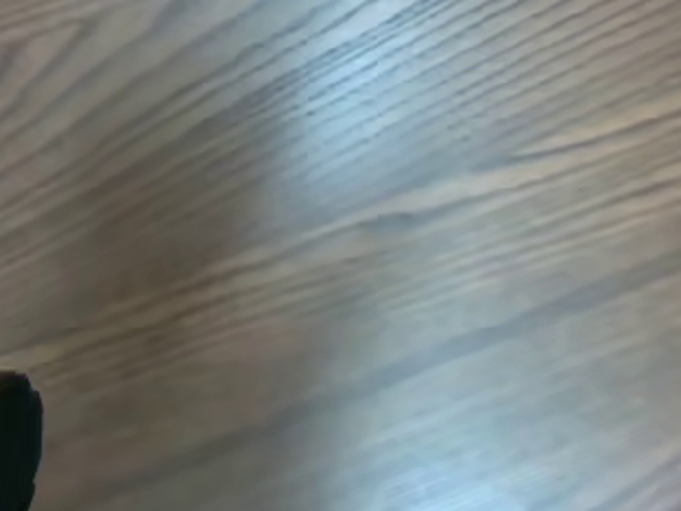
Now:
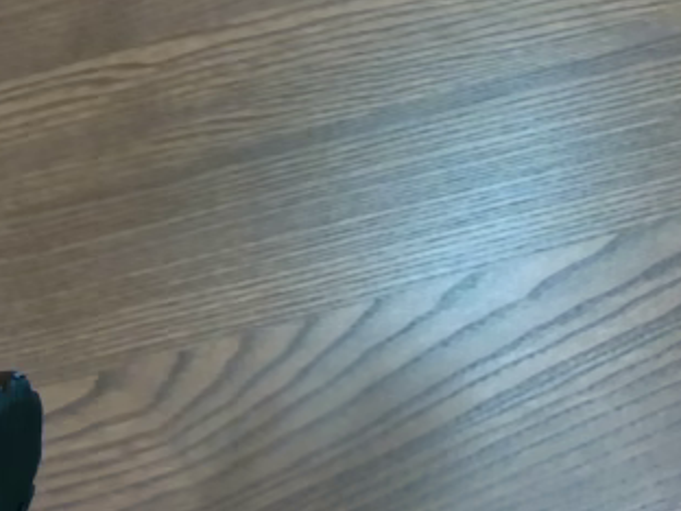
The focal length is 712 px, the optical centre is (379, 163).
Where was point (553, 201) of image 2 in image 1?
[470, 483]
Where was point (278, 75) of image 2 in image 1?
[157, 381]
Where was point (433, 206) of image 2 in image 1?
[349, 506]
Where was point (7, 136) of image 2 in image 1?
out of view
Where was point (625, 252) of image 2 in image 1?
out of view
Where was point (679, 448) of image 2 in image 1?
out of view
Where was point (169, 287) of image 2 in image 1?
out of view
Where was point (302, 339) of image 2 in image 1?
out of view
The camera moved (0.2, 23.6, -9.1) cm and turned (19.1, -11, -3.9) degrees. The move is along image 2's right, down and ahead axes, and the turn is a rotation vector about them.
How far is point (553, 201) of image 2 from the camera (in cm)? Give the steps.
Same point in image 1: (470, 483)
Lens distortion: small
With the camera's turn undone = (470, 483) rotated by (-19.1, 11, 3.9) degrees = (620, 876)
Shift in y = 876 - 201 = 675 px
Pixels from centre = 876 - 163 = 713 px
Depth = (focal length × move down - pixels from centre × move ahead) / shift = (712 × 23.6 - 713 × (-9.1)) / 675 = (16803.2 - (-6488.3)) / 675 = 23291.5 / 675 = 34.5 cm
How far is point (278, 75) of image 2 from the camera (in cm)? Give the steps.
Same point in image 1: (157, 381)
Lens distortion: small
With the camera's turn undone = (157, 381) rotated by (-19.1, 11, 3.9) degrees = (252, 650)
Shift in y = 650 - 75 = 575 px
Pixels from centre = 650 - 163 = 487 px
Depth = (focal length × move down - pixels from centre × move ahead) / shift = (712 × 23.6 - 487 × (-9.1)) / 575 = (16803.2 - (-4431.7)) / 575 = 21234.9 / 575 = 36.9 cm
